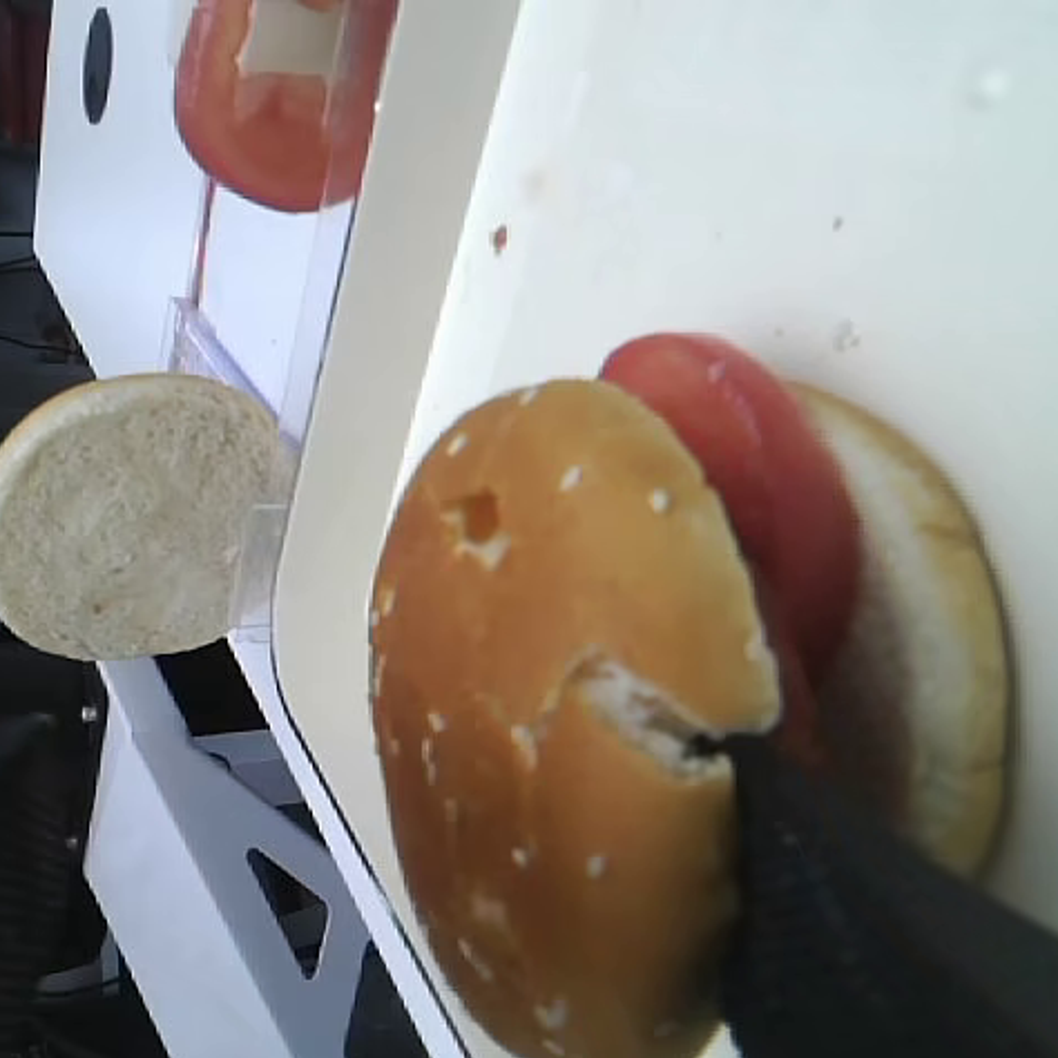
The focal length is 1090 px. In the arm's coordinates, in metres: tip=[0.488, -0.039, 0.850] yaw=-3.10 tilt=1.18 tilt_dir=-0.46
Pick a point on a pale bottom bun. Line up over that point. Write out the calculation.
Pale bottom bun: at (927, 648)
Spot straight below the gripper: (442, 797)
Gap right in the picture ≈ 0.018 m
Gap up in the picture ≈ 0.016 m
Picture right, in the arm's axes = (cos(yaw), sin(yaw)) = (cos(-3.10), sin(-3.10)) = (-0.999, -0.042)
Picture up, in the arm's axes = (-sin(yaw), cos(yaw)) = (0.042, -0.999)
Move = gap right × picture right + gap up × picture up = 0.018 × (-0.999, -0.042) + 0.016 × (0.042, -0.999) = (-0.017, -0.017) m
Target = tip + move = (0.488, -0.039) + (-0.017, -0.017) = (0.471, -0.056) m
Length of the move = √((-0.017)² + (-0.017)²) = 0.024 m
Lined up before moving (within 0.02 m)? 0.024 ≥ 0.02, so no
